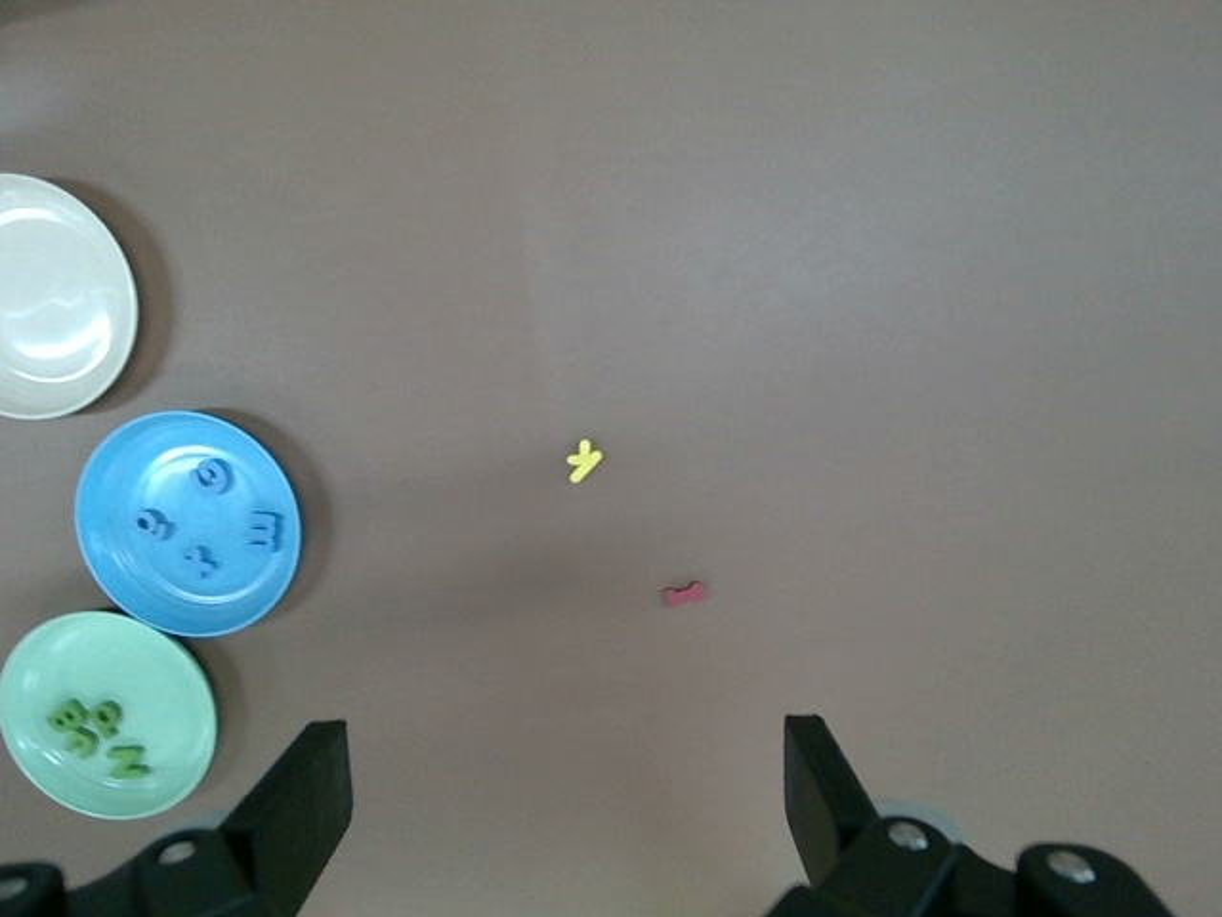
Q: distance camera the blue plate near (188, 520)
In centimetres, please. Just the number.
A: 64.7
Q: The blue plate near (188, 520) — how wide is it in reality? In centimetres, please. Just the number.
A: 19.6
